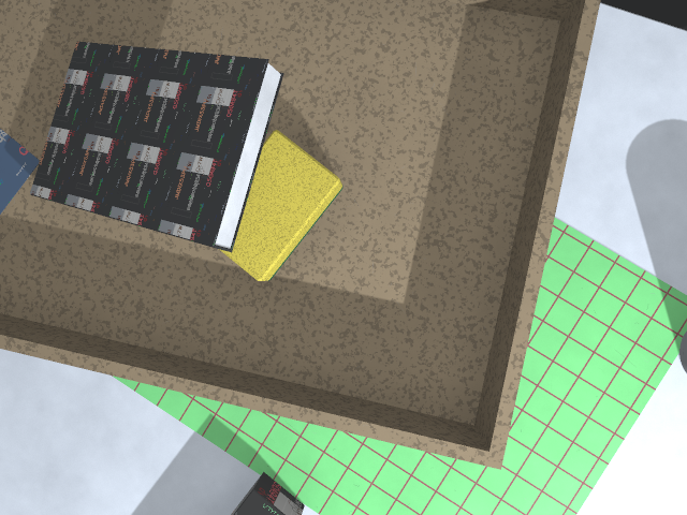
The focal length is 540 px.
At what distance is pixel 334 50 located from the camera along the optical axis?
510 mm

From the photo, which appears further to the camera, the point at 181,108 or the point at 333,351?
the point at 333,351

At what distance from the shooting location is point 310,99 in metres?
0.510

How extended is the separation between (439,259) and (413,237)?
0.101 feet

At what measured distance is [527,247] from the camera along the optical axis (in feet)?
1.432

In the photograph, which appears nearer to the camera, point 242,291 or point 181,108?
point 181,108

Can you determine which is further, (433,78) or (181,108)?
(433,78)

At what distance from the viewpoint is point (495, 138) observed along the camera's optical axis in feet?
1.627

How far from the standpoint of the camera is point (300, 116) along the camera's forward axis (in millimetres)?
511

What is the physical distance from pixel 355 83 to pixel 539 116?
0.562ft

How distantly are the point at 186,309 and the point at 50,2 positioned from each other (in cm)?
33.2

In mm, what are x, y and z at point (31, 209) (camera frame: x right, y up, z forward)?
(-305, 47, 529)

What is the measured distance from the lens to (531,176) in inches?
18.69

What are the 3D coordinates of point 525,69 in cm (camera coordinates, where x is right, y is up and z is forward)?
(16.7, 17.3, 49.5)

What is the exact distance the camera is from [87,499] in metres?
0.521

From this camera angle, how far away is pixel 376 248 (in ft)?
1.646

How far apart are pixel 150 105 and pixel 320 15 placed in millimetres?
182

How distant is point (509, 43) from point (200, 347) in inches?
15.88

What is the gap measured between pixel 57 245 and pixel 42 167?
76 mm

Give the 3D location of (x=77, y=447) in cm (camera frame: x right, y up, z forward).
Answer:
(-25.7, -18.4, 52.3)

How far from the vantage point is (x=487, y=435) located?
435 millimetres
